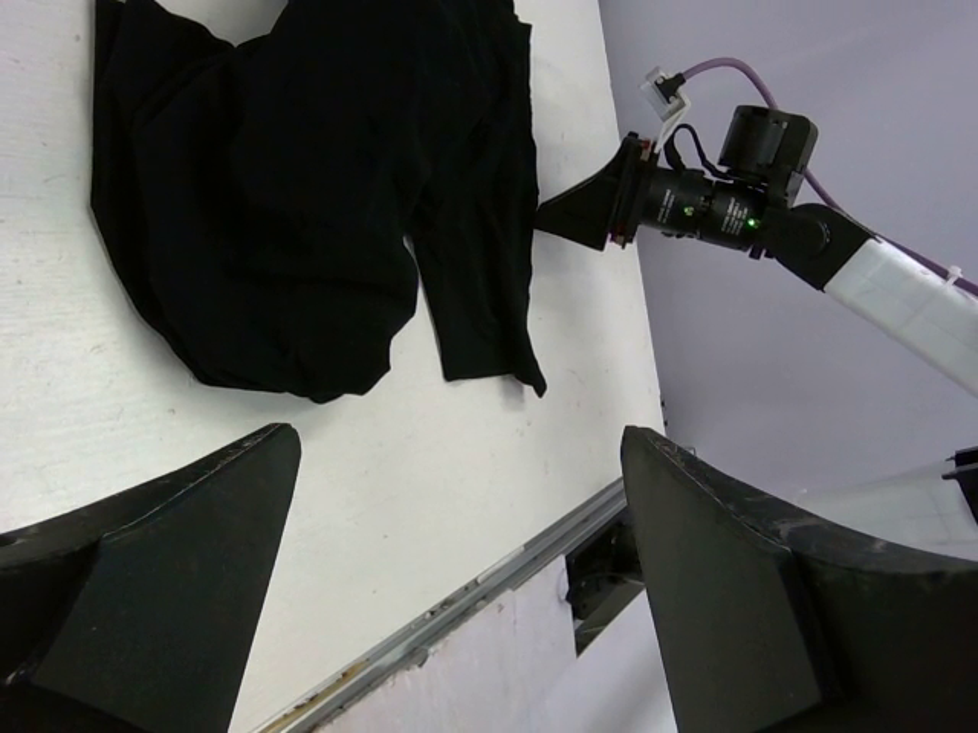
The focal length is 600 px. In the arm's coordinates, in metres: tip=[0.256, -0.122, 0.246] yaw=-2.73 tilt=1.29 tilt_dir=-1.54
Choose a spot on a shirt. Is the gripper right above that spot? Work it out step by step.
Shirt: pixel (306, 199)
Where the gripper would land: (95, 469)
Error right in the image ≈ 0.066 m
Error up in the image ≈ 0.151 m
Image right, in the arm's axes = (cos(yaw), sin(yaw)) = (cos(-2.73), sin(-2.73)) = (-0.916, -0.400)
Image up, in the arm's axes = (-sin(yaw), cos(yaw)) = (0.400, -0.916)
Move = error right × image right + error up × image up = 0.066 × (-0.916, -0.400) + 0.151 × (0.400, -0.916) = (0.000, -0.165) m
Target = tip + move = (0.256, -0.122) + (0.000, -0.165) = (0.256, -0.287) m
Distance to move = √(0.000² + (-0.165)²) = 0.165 m
Lined up (within 0.02 m)? 0.165 ≥ 0.02, so no
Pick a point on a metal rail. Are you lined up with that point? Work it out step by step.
Metal rail: pixel (505, 573)
Where the gripper would land: (95, 469)
Error right in the image ≈ 0.343 m
Error up in the image ≈ -0.074 m
Image right, in the arm's axes = (cos(yaw), sin(yaw)) = (cos(-2.73), sin(-2.73)) = (-0.916, -0.400)
Image up, in the arm's axes = (-sin(yaw), cos(yaw)) = (0.400, -0.916)
Move = error right × image right + error up × image up = 0.343 × (-0.916, -0.400) + (-0.074) × (0.400, -0.916) = (-0.344, -0.069) m
Target = tip + move = (0.256, -0.122) + (-0.344, -0.069) = (-0.088, -0.191) m
Distance to move = √((-0.344)² + (-0.069)²) = 0.351 m
Lined up (within 0.02 m)? 0.351 ≥ 0.02, so no
